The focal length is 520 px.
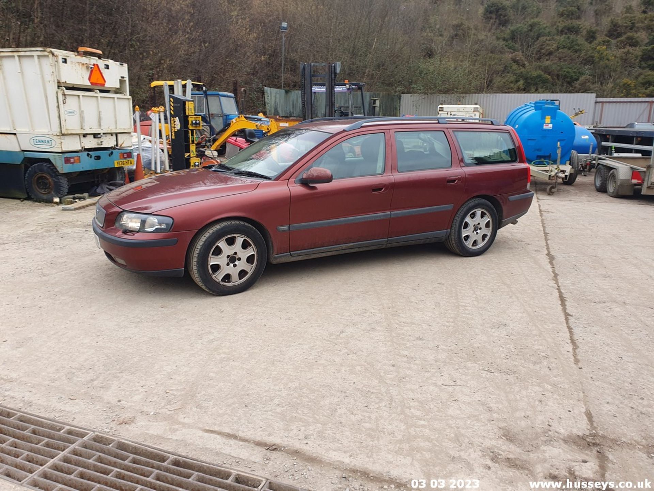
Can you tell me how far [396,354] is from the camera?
3.96 meters

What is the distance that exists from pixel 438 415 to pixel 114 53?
1864 cm

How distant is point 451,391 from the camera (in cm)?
347

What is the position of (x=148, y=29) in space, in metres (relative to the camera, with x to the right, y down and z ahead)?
(-6.57, -7.92, 19.08)

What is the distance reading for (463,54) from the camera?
34.4 m

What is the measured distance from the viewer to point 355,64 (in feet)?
99.2

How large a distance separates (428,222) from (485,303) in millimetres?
1402

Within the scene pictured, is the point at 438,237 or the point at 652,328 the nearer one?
the point at 652,328

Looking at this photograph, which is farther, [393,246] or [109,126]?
[109,126]

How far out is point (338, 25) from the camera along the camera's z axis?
29312 mm

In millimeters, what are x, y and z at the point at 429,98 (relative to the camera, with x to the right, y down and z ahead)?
(6069, -8735, 30781)

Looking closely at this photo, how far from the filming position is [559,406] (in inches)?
131

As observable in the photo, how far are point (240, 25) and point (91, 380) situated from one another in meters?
25.5

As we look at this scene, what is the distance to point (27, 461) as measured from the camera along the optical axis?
283 cm

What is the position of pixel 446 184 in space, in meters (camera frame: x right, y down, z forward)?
(1.40, -0.72, 6.11)

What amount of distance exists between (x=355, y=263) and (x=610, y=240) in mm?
4281

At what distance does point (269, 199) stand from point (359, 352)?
1855 millimetres

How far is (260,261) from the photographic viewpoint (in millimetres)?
5141

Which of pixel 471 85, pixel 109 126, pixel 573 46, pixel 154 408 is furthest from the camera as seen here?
pixel 573 46

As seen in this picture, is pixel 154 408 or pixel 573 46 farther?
pixel 573 46

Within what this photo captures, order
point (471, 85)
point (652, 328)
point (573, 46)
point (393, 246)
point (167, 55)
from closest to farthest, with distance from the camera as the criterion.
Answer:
point (652, 328)
point (393, 246)
point (167, 55)
point (471, 85)
point (573, 46)

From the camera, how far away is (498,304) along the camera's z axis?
5.04 m

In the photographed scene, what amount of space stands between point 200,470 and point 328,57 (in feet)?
96.4
